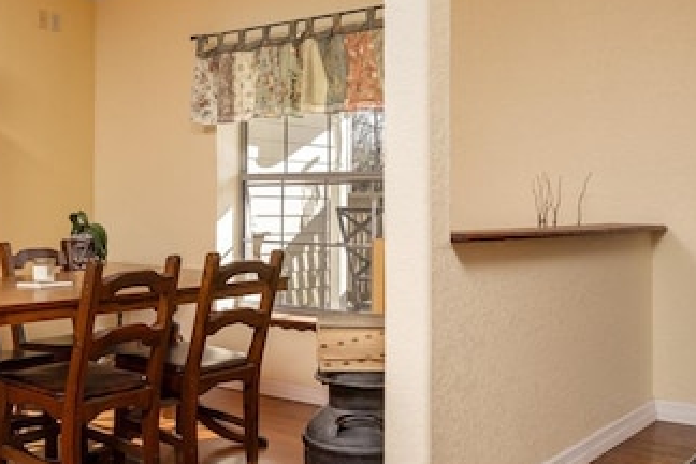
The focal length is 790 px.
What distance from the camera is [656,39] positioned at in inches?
126

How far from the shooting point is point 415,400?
2.00 metres

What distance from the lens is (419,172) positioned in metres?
1.98

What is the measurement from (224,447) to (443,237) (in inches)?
84.5

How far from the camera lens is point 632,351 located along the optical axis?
3.05 m

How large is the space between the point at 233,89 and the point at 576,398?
2937 mm

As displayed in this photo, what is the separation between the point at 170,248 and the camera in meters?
5.25

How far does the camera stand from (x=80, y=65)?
18.6 ft

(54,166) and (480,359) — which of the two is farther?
(54,166)

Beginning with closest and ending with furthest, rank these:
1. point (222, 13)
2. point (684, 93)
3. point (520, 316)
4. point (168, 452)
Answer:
point (520, 316) < point (684, 93) < point (168, 452) < point (222, 13)

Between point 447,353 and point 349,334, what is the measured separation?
1.30ft

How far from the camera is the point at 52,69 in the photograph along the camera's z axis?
18.1ft

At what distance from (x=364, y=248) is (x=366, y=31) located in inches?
46.0

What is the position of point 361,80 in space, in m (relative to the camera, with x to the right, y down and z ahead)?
(0.08, -0.79, 4.16)

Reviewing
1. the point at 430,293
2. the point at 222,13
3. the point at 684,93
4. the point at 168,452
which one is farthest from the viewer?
the point at 222,13

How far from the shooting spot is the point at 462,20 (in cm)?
385

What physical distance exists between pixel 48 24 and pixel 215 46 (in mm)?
1273

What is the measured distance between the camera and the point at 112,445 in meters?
3.39

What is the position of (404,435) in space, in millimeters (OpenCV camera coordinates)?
(149, 518, 2026)

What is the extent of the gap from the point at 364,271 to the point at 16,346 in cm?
169

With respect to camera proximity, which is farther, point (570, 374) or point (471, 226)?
point (471, 226)

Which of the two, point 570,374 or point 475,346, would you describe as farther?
point 570,374

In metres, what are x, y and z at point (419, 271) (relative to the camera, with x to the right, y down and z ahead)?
(0.18, 0.10, 1.98)
